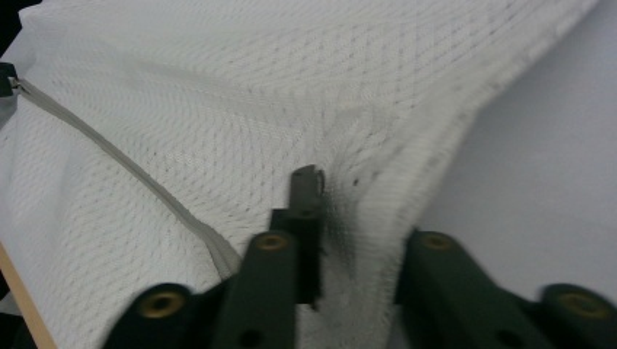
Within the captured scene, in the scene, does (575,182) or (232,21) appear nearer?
(575,182)

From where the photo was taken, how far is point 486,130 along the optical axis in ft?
0.320

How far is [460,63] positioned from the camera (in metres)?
0.114

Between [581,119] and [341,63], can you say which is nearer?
[581,119]

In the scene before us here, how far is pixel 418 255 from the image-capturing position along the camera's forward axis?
0.067m

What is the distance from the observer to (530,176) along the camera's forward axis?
0.089 m

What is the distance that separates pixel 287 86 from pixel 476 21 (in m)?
0.088

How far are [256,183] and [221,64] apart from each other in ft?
0.273

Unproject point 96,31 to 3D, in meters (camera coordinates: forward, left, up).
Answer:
(0.270, 0.181, 0.123)

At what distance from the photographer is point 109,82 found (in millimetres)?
237

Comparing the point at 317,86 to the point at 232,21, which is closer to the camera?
the point at 317,86

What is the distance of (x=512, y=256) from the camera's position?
0.292 ft

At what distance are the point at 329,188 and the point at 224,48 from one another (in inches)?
5.26

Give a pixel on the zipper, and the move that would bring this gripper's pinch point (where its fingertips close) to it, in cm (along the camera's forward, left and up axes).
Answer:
(124, 163), offset (8.4, 12.3, 1.3)

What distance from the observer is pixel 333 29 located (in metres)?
0.169

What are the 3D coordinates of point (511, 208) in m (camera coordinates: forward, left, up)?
(0.088, -0.057, -0.010)

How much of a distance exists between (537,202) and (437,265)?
4.4 cm

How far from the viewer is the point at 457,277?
0.060 metres
